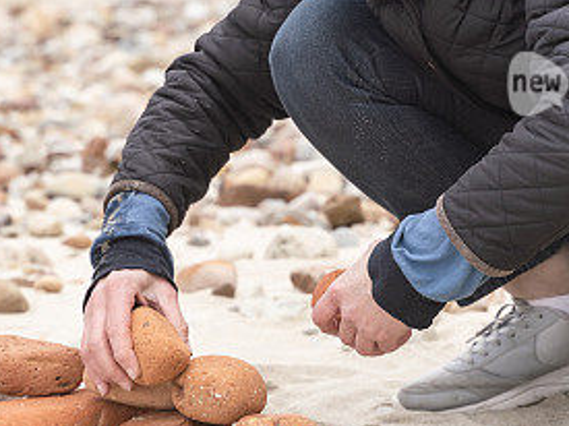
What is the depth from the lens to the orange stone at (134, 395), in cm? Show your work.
Edge pixels: (101, 395), (174, 395)
Actual size across the view ≈ 13.0 cm
Size in pixels = 174 - 101 = 73 px
Focal length ≈ 1510 px
Distance = focal length · actual size / size in pixels = 1510 · 13.0 / 73 = 268.9 cm
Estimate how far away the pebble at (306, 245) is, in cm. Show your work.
Edge pixels: (266, 247), (338, 248)
Actual size across the view ≈ 19.8 cm
Size in pixels = √((338 - 266)² + (248 - 247)²) = 72 px
Distance = focal length · actual size / size in pixels = 1510 · 19.8 / 72 = 415.2 cm
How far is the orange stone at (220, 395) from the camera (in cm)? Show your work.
Edge pixels: (174, 390), (268, 391)
Actual size across the view ≈ 16.4 cm
Size in pixels = √((268 - 174)² + (391 - 390)²) = 94 px
Distance = focal length · actual size / size in pixels = 1510 · 16.4 / 94 = 263.4 cm
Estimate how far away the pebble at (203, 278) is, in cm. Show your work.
Edge pixels: (177, 274), (237, 280)
Actual size across the view ≈ 15.2 cm
Size in pixels = √((237 - 177)² + (280 - 274)²) = 60 px
Distance = focal length · actual size / size in pixels = 1510 · 15.2 / 60 = 382.5 cm
